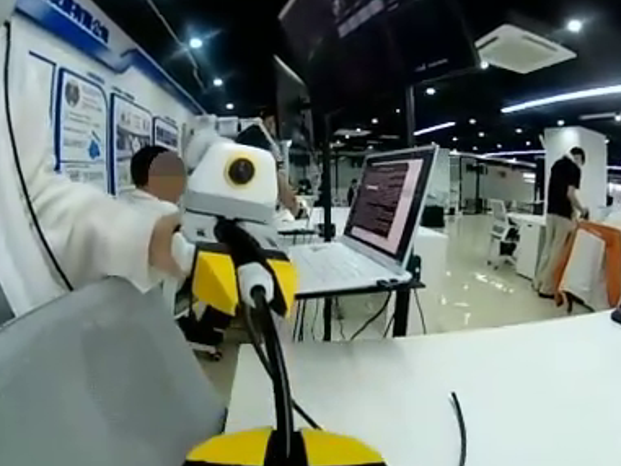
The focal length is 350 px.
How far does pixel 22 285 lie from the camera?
0.757 ft

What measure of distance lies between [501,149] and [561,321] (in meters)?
5.29

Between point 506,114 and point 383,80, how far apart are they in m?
5.53

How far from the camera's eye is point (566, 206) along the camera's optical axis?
2682mm

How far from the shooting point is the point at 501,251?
394.8 centimetres

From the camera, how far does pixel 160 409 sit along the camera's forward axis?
31.7 cm

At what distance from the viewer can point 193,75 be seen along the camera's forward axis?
3.84 meters

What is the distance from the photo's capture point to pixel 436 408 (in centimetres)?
43.3

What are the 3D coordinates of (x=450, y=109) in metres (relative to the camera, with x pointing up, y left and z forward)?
(1.976, -2.194, 4.846)

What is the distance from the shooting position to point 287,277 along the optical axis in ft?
0.76

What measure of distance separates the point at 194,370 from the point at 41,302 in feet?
0.75

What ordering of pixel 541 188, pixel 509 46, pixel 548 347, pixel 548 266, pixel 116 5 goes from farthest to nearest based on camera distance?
1. pixel 541 188
2. pixel 548 266
3. pixel 509 46
4. pixel 116 5
5. pixel 548 347

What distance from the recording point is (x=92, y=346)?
0.876 feet

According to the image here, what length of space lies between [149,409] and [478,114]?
579.5 centimetres

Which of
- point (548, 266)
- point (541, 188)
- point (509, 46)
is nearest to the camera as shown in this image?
point (509, 46)

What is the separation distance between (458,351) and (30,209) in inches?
28.34

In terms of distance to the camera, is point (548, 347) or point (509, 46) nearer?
point (548, 347)

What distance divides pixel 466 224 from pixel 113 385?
5.50 meters

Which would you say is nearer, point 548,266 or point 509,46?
point 509,46

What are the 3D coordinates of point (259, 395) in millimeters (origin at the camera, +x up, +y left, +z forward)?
(-245, 75, 476)

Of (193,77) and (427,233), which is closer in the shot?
(427,233)

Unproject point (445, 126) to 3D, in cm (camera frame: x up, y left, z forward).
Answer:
(173.4, -213.9, 498.3)

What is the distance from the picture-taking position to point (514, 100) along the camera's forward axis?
4.18m
